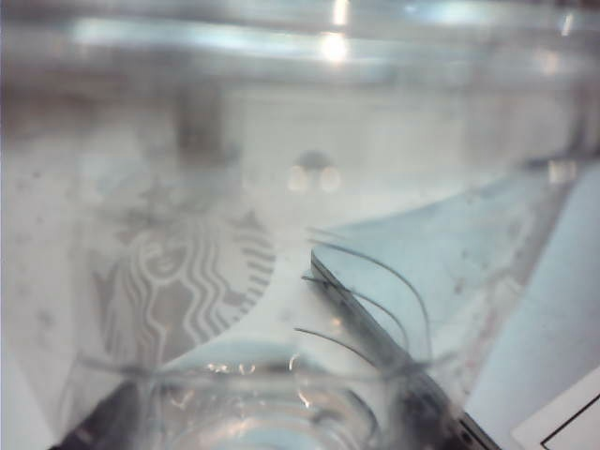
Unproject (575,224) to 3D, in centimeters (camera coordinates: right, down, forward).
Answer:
(17.7, -0.1, 28.4)

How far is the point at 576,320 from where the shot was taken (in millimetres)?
210

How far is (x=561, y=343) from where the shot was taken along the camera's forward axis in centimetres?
19.7

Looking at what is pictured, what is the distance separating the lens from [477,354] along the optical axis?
19.2 cm

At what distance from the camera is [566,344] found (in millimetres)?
197

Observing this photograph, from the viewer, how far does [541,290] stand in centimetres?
22.7

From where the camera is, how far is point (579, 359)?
0.190 m

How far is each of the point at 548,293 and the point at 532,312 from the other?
0.020 m

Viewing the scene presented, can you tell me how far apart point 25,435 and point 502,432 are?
0.608ft

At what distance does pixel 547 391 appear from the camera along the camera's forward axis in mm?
175

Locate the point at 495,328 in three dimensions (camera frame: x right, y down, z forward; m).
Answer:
(0.090, 0.049, 0.205)

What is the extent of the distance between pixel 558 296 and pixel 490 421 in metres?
0.094

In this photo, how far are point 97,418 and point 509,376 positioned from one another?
0.161m

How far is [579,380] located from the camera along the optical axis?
0.592 ft

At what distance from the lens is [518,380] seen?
179mm

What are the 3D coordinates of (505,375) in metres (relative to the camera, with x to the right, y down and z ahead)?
(0.083, 0.063, 0.181)

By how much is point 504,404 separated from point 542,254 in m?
0.120
